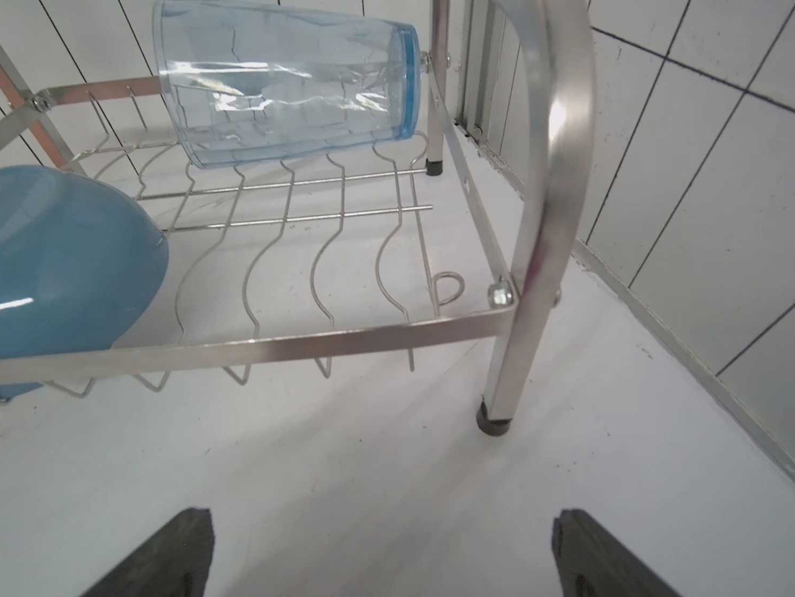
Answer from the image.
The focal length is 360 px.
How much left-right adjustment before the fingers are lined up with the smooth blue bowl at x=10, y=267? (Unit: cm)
Relative to the jaws, the side-to-side position of the smooth blue bowl at x=10, y=267 is 14.4cm to the left.
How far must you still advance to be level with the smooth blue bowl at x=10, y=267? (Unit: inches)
The remaining forward travel before the fingers are even with the smooth blue bowl at x=10, y=267 is 2.7in.
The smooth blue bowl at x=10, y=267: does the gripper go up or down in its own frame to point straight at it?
To aim directly at the smooth blue bowl at x=10, y=267, the end effector must shift, in its own frame, up.
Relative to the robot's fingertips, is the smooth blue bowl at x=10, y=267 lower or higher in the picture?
The smooth blue bowl at x=10, y=267 is higher in the picture.
